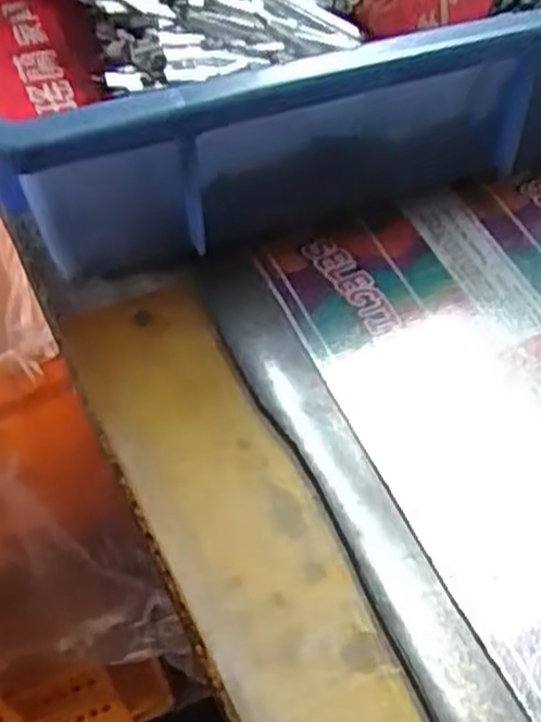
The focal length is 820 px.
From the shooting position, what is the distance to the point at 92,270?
35.8cm

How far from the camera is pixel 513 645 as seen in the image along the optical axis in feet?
0.799

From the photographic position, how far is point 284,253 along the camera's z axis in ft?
1.218

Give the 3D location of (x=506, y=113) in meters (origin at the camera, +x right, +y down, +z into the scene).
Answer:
(0.102, -0.104, 0.361)

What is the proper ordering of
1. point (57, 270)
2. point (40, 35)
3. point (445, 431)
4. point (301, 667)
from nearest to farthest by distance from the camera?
point (301, 667) < point (445, 431) < point (57, 270) < point (40, 35)

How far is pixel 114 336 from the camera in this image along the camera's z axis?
335 millimetres

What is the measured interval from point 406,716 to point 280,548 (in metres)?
0.069

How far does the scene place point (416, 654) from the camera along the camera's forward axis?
0.243 m

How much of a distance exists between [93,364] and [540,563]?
0.181m

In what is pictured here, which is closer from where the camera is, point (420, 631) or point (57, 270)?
point (420, 631)

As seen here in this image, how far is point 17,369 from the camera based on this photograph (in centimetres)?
48.5

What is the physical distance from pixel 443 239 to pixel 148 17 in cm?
16.4

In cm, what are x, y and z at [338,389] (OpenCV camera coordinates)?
(2.7, 1.2, 31.5)

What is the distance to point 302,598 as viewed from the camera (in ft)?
0.856

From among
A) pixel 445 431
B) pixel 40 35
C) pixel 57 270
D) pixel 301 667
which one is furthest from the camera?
pixel 40 35

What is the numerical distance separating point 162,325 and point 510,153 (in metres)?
0.177

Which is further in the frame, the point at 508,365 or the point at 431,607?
the point at 508,365

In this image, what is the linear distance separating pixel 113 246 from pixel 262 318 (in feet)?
0.214

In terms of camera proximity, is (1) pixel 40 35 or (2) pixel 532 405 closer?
(2) pixel 532 405

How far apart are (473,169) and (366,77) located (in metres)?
0.088

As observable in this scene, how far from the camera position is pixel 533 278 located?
35.5 centimetres

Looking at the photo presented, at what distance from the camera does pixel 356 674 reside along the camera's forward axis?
0.798 ft

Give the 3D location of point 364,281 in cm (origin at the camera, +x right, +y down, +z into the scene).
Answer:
(4.0, -3.2, 35.1)
